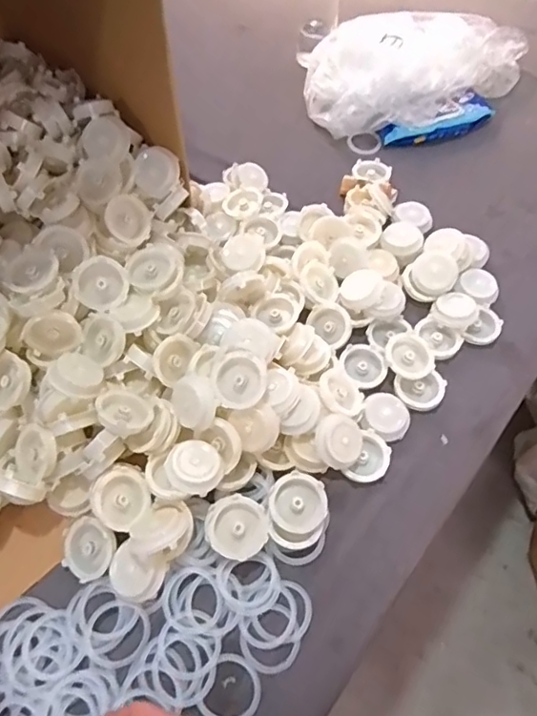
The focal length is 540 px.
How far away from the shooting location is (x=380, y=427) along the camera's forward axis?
2.054ft

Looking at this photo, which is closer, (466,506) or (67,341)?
(67,341)

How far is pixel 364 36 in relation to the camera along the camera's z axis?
93.1 cm

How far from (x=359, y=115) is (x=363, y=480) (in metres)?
0.598

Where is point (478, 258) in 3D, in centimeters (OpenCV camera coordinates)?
(29.1, -13.8, 74.6)

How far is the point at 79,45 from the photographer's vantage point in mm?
648

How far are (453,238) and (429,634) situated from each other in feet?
2.973

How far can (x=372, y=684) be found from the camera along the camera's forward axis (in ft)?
3.911

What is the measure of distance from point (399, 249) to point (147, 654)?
0.571 m

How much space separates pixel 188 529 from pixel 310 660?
168 mm

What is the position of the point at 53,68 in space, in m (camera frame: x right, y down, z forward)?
(-0.294, -0.398, 0.736)

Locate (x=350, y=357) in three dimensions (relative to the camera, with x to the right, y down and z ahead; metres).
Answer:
(0.104, -0.001, 0.684)

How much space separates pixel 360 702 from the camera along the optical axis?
1189 millimetres

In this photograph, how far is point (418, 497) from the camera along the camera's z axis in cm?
58.9

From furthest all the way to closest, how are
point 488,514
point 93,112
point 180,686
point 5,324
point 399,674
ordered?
point 488,514
point 399,674
point 93,112
point 5,324
point 180,686

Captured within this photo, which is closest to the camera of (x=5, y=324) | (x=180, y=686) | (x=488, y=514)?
(x=180, y=686)

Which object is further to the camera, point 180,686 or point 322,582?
point 322,582

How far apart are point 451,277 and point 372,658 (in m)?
0.913

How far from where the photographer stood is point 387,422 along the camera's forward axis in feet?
2.047

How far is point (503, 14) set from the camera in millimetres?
1160

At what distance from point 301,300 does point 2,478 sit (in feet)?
1.267

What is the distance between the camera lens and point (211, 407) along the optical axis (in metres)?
0.554

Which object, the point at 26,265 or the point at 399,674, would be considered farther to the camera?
the point at 399,674
